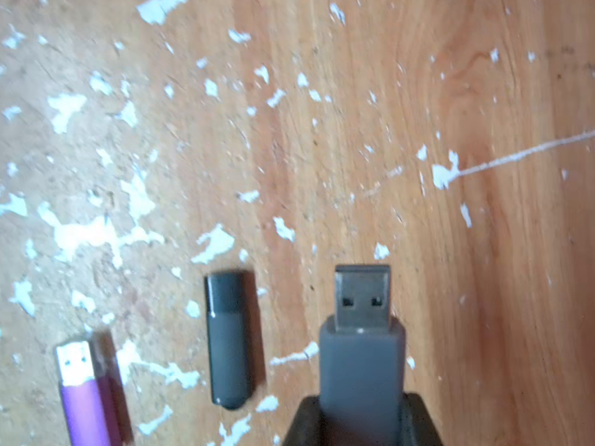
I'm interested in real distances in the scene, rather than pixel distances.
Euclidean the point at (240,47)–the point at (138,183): 7.0 cm
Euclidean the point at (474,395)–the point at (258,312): 10.9 cm
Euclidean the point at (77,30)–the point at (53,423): 15.5 cm
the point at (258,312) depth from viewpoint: 18.3 cm
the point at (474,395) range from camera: 18.1 cm
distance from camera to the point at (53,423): 19.0 cm
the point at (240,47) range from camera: 17.4 cm
